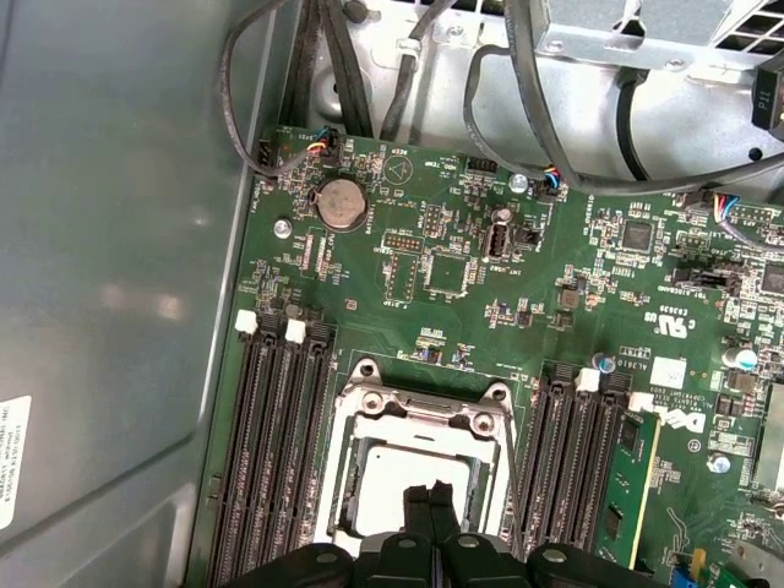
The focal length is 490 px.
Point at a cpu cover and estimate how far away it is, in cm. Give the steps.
Position in the image: (417, 410)
Edge pixels: (328, 450), (511, 482)
Size in pixels = √((511 − 328)² + (482 − 450)²) = 186 px
Real size ≈ 7.7 cm
Distance = focal length × real size / size in pixels = 490 × 7.7 / 186 = 20.3 cm
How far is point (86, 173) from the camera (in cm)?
11.4
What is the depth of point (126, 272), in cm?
13.6
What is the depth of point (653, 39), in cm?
11.9
